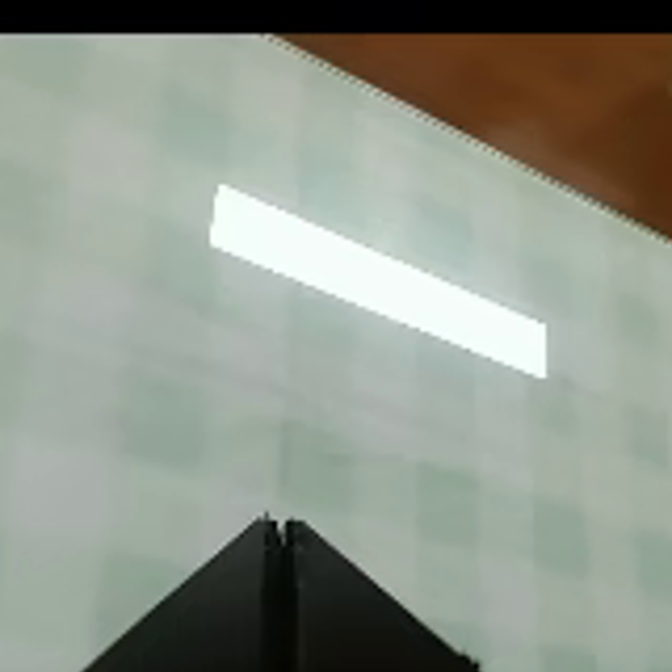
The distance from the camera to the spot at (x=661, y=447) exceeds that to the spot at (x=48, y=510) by twenty-three centimetres.
